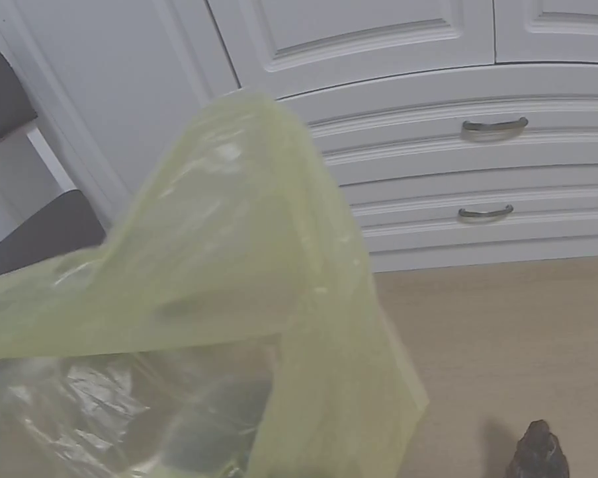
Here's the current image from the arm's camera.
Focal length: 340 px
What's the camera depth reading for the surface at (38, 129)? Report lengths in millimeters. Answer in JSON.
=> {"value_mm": 563}
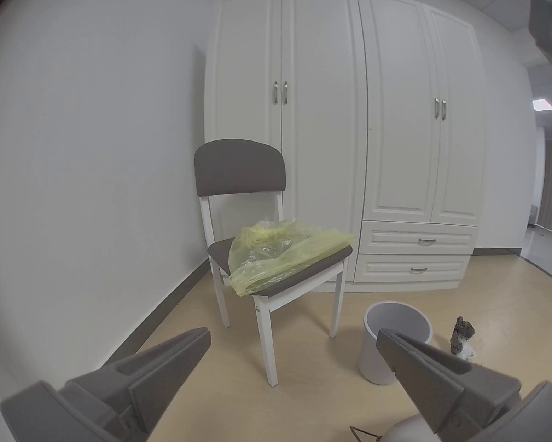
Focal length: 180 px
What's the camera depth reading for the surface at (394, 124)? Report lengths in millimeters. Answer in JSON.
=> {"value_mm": 712}
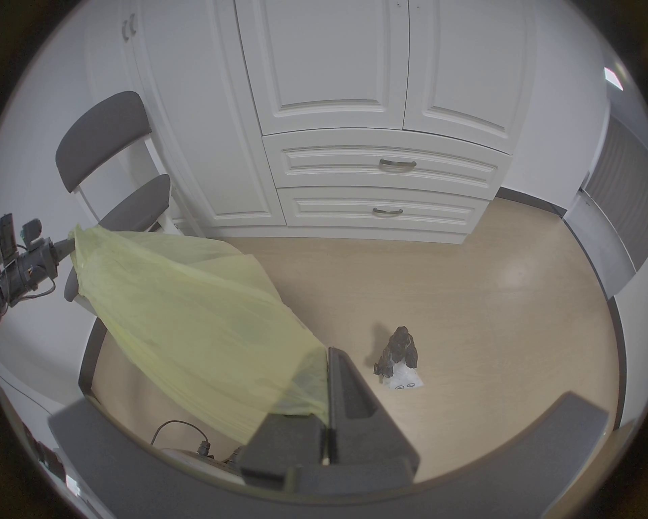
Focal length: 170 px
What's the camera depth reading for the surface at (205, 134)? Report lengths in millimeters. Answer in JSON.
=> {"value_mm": 423}
